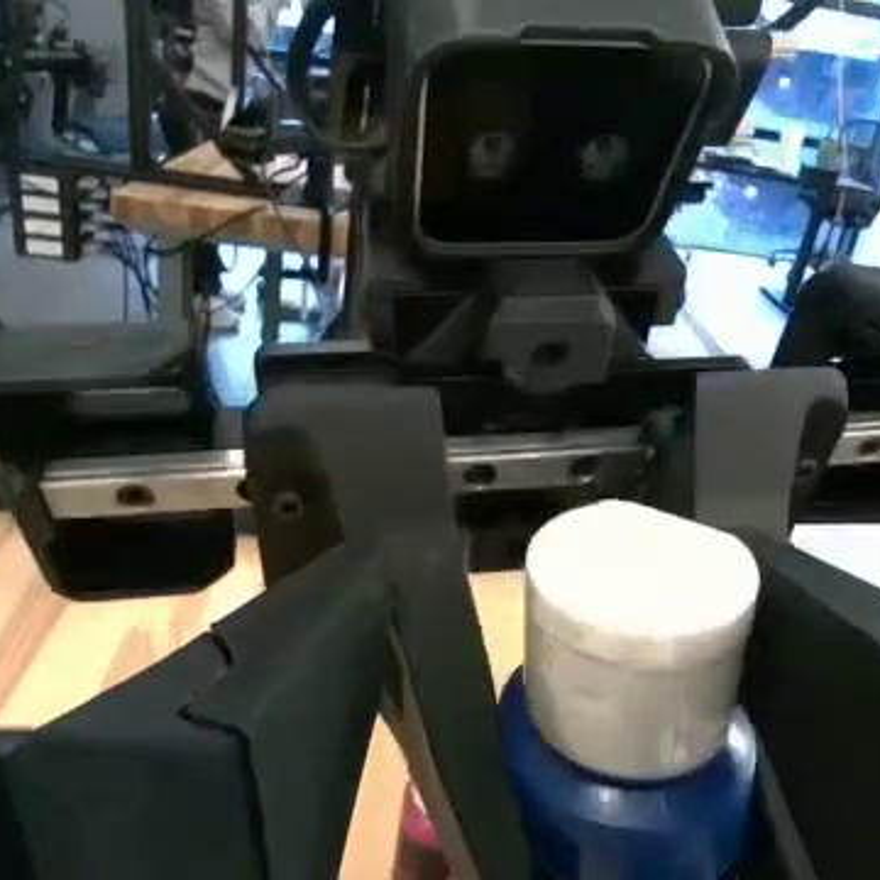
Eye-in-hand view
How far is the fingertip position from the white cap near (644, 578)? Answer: approximately 24 millimeters
